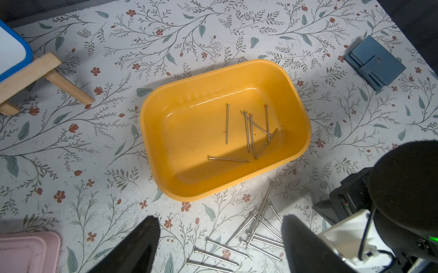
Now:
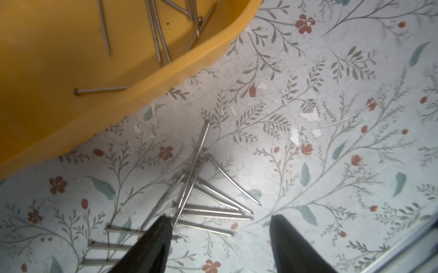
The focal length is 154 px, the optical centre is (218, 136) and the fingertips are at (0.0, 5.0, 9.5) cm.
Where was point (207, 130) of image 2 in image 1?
[270, 189]
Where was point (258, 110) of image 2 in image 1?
[297, 182]
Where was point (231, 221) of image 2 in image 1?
[280, 250]
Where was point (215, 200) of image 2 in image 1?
[272, 233]
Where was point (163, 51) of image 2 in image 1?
[251, 146]
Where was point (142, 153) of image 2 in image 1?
[234, 195]
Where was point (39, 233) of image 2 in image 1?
[167, 235]
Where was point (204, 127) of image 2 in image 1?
[269, 187]
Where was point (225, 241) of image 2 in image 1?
[275, 265]
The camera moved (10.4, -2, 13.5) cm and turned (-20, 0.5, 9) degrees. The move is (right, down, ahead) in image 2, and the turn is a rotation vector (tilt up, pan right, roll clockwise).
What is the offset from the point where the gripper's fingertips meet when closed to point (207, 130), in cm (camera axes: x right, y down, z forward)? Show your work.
Same point in image 1: (270, 189)
Lens distortion: small
With the camera's turn undone = (270, 189) rotated by (20, -0.5, -9) degrees = (269, 125)
Disparity in x = 269 - 207 = 62 px
Pixels from centre = 269 - 218 = 51 px
Depth = (focal length · move right - pixels from centre · move ahead) / disparity = (154 · 10.4 - 51 · 13.5) / 62 = (1601.6 - 688.5) / 62 = 913.1 / 62 = 14.7 cm
Right of the camera = (x - centre x) · depth / focal length = (207 - 218) · 14.7 / 154 = -1.0 cm
Down from the camera = (y - centre y) · depth / focal length = (130 - 136) · 14.7 / 154 = -0.6 cm
From the fingertips = (right, down, depth) - fingertips = (-1.0, -0.6, 14.7) - (0.0, 5.0, 9.5) = (-1.0, -5.6, 5.2) cm
Between the fingers? no
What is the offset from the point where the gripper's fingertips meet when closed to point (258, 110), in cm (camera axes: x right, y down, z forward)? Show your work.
Same point in image 1: (297, 182)
Lens distortion: small
With the camera's turn undone = (297, 182) rotated by (20, -0.5, -9) degrees = (295, 115)
Disparity in x = 295 - 258 = 37 px
Pixels from centre = 295 - 218 = 77 px
Depth = (focal length · move right - pixels from centre · move ahead) / disparity = (154 · 10.4 - 77 · 13.5) / 37 = (1601.6 - 1039.5) / 37 = 562.1 / 37 = 15.2 cm
Right of the camera ≈ 3.9 cm
Down from the camera ≈ -2.4 cm
From the fingertips = (right, down, depth) - fingertips = (3.9, -2.4, 15.2) - (0.0, 5.0, 9.5) = (3.9, -7.4, 5.7) cm
Between the fingers? no
